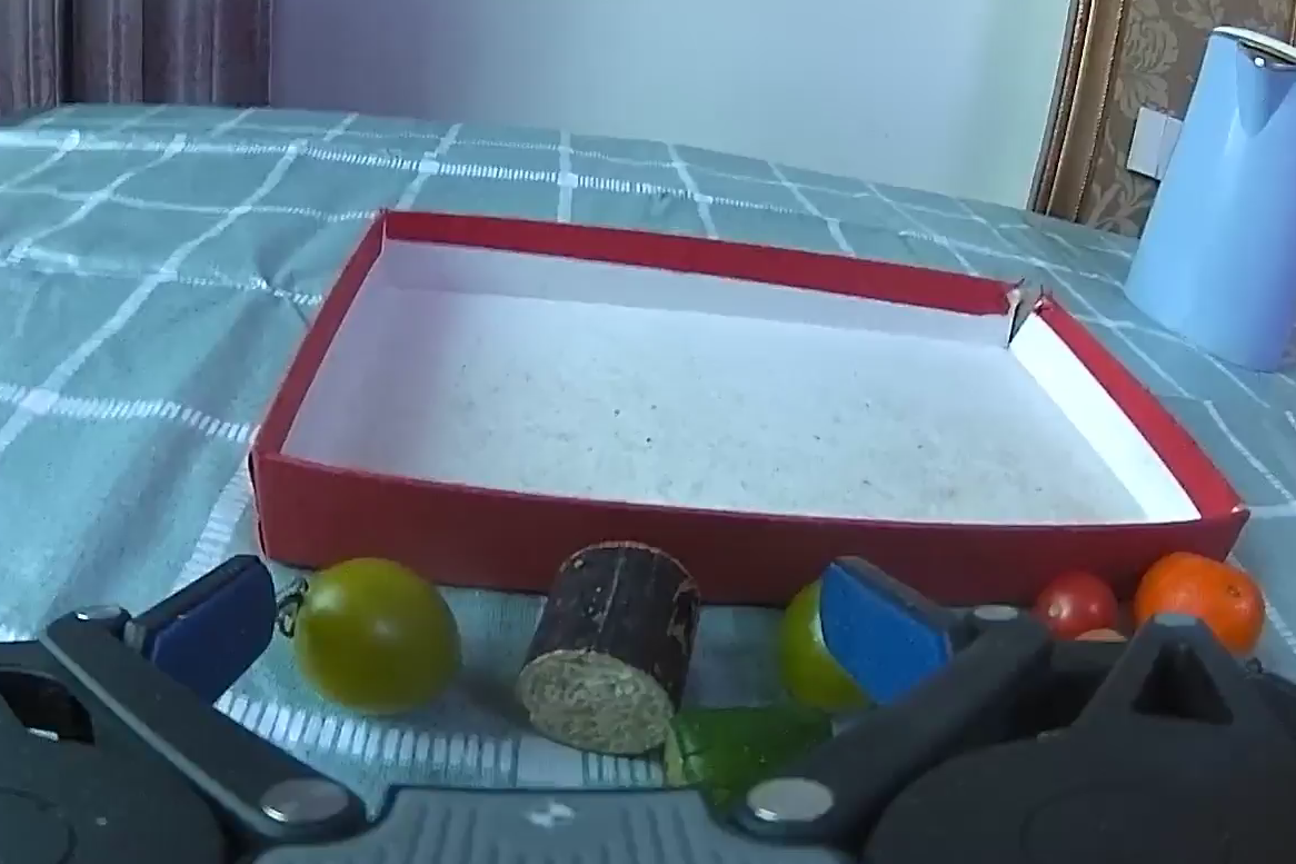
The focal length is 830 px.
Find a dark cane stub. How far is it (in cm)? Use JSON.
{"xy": [612, 663], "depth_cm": 15.1}
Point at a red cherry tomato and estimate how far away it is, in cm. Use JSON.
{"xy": [1075, 605], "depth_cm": 18.9}
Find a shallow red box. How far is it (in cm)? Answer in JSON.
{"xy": [461, 539], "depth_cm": 19.3}
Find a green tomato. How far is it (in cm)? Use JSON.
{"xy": [376, 634], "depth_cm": 15.0}
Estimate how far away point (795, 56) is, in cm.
108.4
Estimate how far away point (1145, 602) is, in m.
0.190
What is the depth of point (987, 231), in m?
0.606
